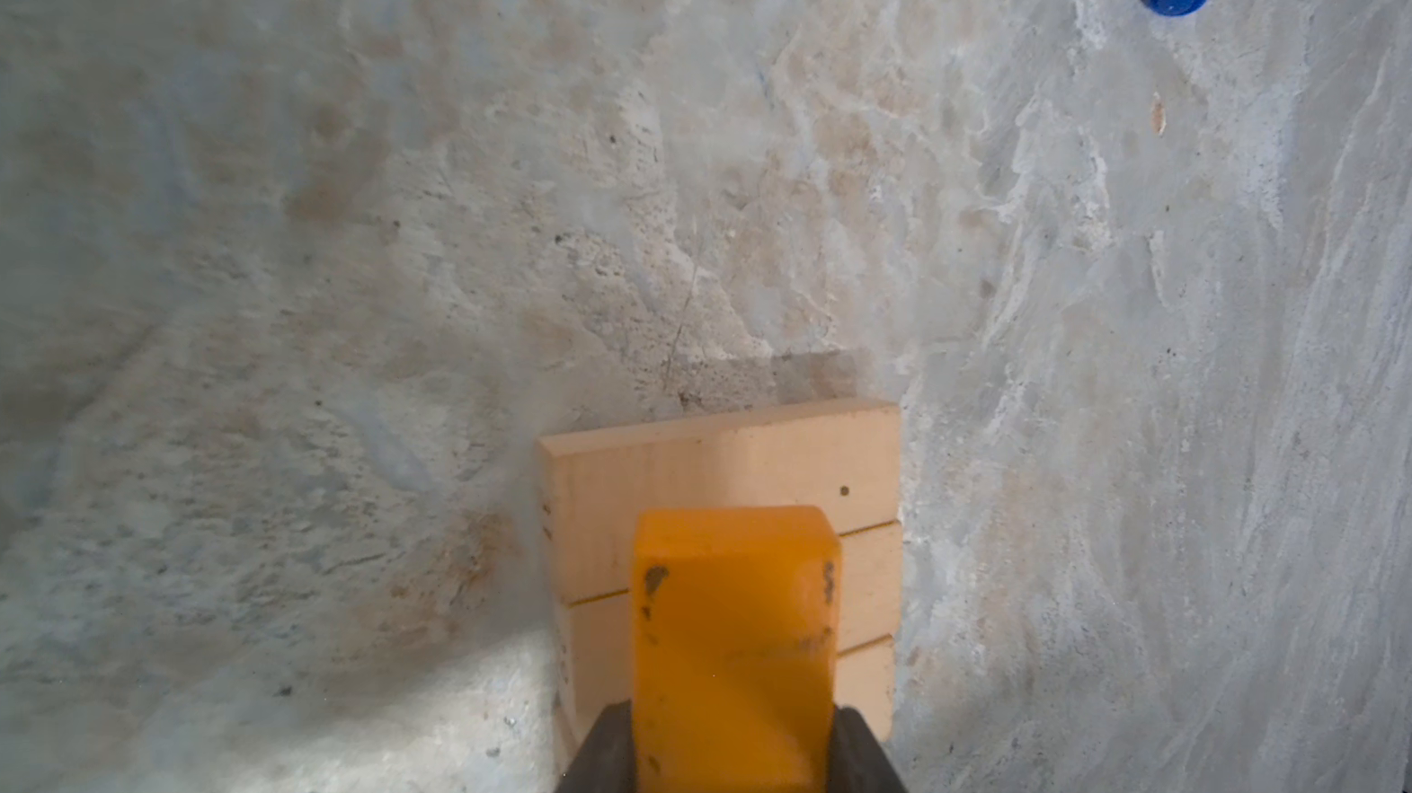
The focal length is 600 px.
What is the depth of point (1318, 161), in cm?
23.8
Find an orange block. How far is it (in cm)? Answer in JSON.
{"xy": [733, 587], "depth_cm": 7.9}
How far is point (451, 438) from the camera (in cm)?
10.3
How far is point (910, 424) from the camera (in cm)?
15.3
